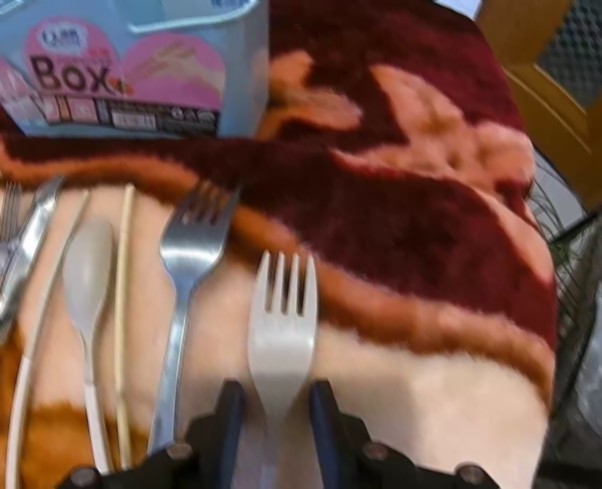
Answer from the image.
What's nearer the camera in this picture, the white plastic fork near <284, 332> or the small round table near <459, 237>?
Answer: white plastic fork
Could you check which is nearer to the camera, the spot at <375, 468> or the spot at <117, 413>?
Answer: spot at <375, 468>
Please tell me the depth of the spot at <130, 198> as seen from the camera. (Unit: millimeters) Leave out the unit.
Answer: 141
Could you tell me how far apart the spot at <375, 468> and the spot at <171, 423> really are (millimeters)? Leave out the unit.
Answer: 78
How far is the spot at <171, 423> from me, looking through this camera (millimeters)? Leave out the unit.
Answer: 100
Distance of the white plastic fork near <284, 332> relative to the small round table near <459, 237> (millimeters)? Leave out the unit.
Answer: 96
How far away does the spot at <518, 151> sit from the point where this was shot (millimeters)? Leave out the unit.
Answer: 185
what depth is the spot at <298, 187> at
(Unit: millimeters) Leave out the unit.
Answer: 149
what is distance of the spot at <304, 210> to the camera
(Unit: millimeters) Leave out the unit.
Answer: 145
